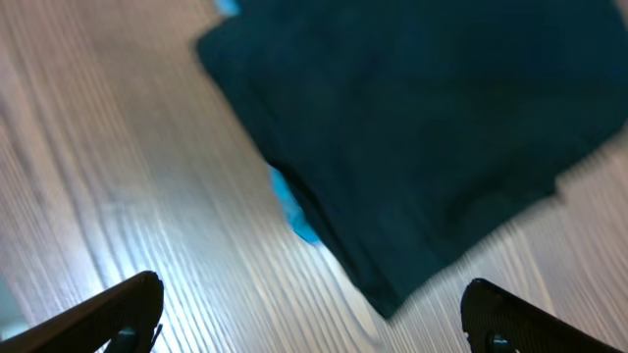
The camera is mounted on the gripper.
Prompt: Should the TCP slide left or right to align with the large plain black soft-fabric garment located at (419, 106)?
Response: That's right.

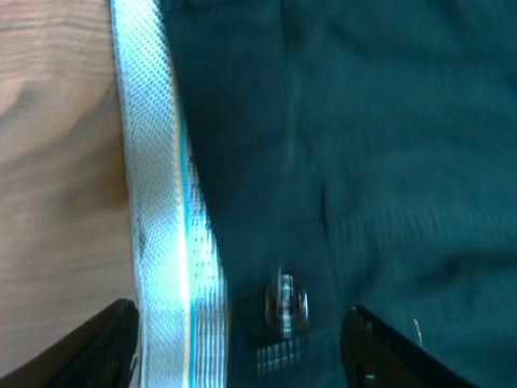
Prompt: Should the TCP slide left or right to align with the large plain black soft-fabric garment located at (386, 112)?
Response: That's right.

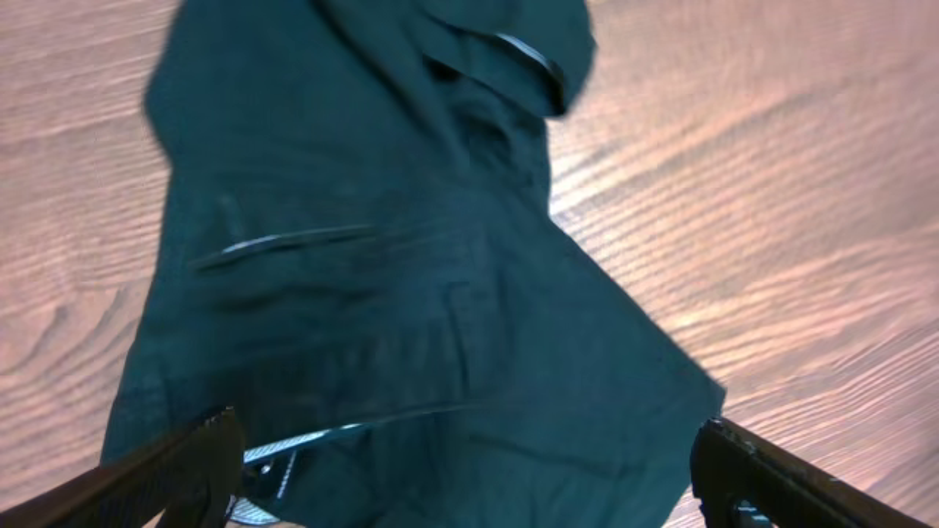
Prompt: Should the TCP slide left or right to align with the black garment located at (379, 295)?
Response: That's left.

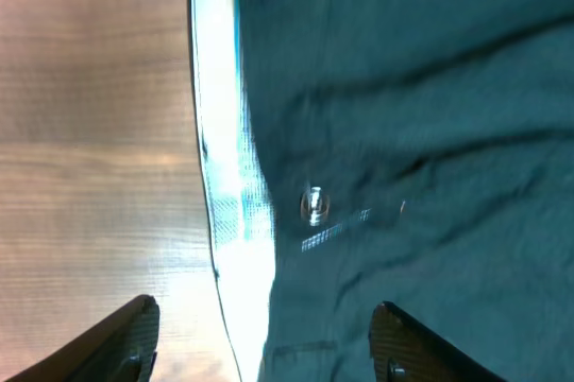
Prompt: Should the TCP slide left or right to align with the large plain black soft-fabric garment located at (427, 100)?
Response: That's right.

